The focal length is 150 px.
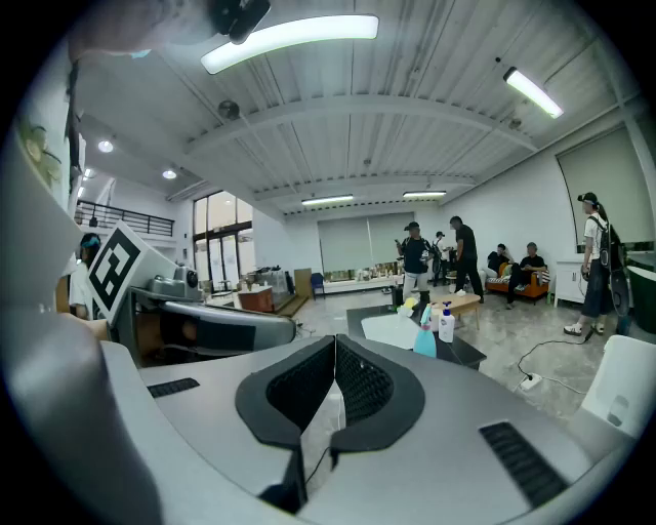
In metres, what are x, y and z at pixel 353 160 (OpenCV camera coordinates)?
(0.329, -1.798, 2.486)

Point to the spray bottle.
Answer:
(423, 337)

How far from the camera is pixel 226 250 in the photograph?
493.7 centimetres

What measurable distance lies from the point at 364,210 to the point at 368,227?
553 mm

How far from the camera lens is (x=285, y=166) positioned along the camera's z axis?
2.416 metres

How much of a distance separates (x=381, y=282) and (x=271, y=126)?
4.624 m

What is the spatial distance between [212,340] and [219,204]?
6694 millimetres

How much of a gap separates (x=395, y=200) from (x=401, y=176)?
167.9 cm

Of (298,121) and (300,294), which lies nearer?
(298,121)

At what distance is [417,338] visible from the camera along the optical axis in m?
0.465

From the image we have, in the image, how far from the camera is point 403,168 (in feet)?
9.230

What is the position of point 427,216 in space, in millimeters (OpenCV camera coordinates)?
(3221, -1522, 4794)

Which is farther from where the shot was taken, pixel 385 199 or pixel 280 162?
pixel 385 199

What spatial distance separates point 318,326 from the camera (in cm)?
261.7

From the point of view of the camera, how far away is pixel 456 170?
274.8cm

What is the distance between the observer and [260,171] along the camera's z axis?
7.905 ft

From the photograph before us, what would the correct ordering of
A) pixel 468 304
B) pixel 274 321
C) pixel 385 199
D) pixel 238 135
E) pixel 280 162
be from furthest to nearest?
pixel 385 199 > pixel 280 162 > pixel 468 304 > pixel 238 135 > pixel 274 321

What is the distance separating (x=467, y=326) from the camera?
1696 mm
